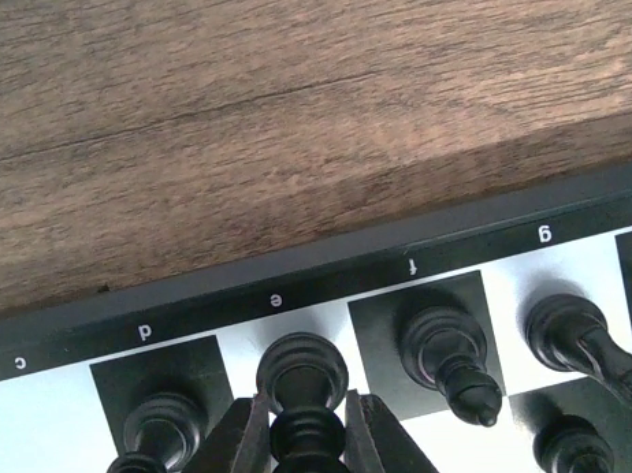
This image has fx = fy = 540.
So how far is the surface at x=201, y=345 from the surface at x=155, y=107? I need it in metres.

0.061 m.

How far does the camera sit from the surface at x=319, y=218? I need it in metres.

0.140 m.

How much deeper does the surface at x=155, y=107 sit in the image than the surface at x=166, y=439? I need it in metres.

0.021 m.

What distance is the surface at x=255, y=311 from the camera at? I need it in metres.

0.125 m.

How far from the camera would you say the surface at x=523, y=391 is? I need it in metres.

0.128 m.

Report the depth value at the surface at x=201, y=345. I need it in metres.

0.126 m.

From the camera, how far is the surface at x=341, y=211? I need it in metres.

0.139 m.

